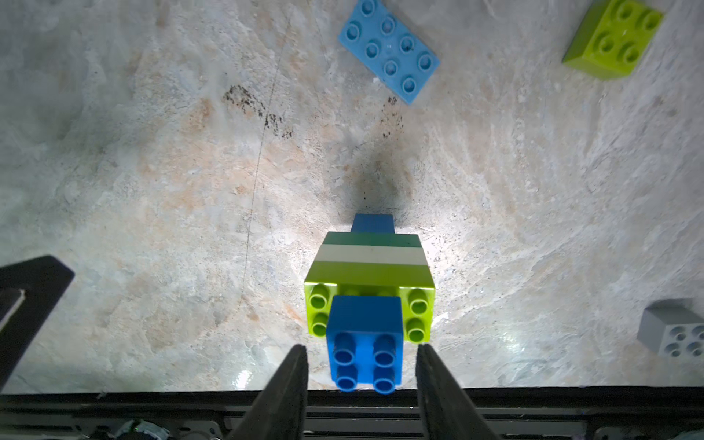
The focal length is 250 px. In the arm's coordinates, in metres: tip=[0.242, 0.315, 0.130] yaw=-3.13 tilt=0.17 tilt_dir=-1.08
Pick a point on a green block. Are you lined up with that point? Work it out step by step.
Green block: pixel (367, 267)
Spot straight below the gripper: (361, 345)
Error right in the image ≈ 0.001 m
Error up in the image ≈ 0.013 m
Image right, in the arm's axes = (cos(yaw), sin(yaw)) = (cos(-3.13), sin(-3.13)) = (-1.000, -0.012)
Image up, in the arm's axes = (-sin(yaw), cos(yaw)) = (0.012, -1.000)
Move = error right × image right + error up × image up = 0.001 × (-1.000, -0.012) + 0.013 × (0.012, -1.000) = (-0.001, -0.013) m
Target = tip + move = (0.242, 0.315) + (-0.001, -0.013) = (0.241, 0.302) m
Length of the move = √((-0.001)² + (-0.013)²) = 0.013 m
Lined up (within 0.02 m)? 0.013 < 0.02, so yes
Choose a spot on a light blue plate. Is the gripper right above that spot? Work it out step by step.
Light blue plate: pixel (389, 49)
Spot straight below the gripper: (361, 345)
Error right in the image ≈ 0.009 m
Error up in the image ≈ 0.126 m
Image right, in the arm's axes = (cos(yaw), sin(yaw)) = (cos(-3.13), sin(-3.13)) = (-1.000, -0.012)
Image up, in the arm's axes = (-sin(yaw), cos(yaw)) = (0.012, -1.000)
Move = error right × image right + error up × image up = 0.009 × (-1.000, -0.012) + 0.126 × (0.012, -1.000) = (-0.007, -0.126) m
Target = tip + move = (0.242, 0.315) + (-0.007, -0.126) = (0.235, 0.189) m
Length of the move = √((-0.007)² + (-0.126)²) = 0.126 m
Lined up (within 0.02 m)? 0.126 ≥ 0.02, so no
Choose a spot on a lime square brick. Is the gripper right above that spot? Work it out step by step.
Lime square brick: pixel (613, 40)
Spot straight below the gripper: (361, 345)
Error right in the image ≈ 0.140 m
Error up in the image ≈ 0.126 m
Image right, in the arm's axes = (cos(yaw), sin(yaw)) = (cos(-3.13), sin(-3.13)) = (-1.000, -0.012)
Image up, in the arm's axes = (-sin(yaw), cos(yaw)) = (0.012, -1.000)
Move = error right × image right + error up × image up = 0.140 × (-1.000, -0.012) + 0.126 × (0.012, -1.000) = (-0.138, -0.128) m
Target = tip + move = (0.242, 0.315) + (-0.138, -0.128) = (0.104, 0.187) m
Length of the move = √((-0.138)² + (-0.128)²) = 0.188 m
Lined up (within 0.02 m)? 0.188 ≥ 0.02, so no
